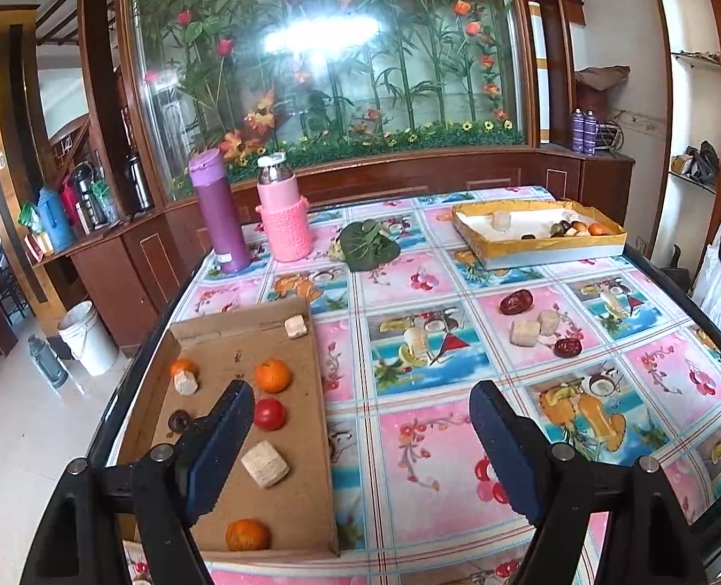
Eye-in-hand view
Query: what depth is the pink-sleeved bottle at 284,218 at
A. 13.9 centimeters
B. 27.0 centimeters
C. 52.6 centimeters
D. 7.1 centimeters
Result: C.
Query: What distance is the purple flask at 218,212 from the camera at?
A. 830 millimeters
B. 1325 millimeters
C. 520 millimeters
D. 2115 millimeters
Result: C.
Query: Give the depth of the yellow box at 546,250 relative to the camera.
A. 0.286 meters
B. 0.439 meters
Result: B.
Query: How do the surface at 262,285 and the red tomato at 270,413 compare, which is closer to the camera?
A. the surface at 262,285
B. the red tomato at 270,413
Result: B.
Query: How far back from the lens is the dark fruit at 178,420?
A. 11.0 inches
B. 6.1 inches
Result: A.
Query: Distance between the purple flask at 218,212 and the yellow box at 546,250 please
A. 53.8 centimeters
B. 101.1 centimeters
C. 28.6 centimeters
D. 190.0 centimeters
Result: A.
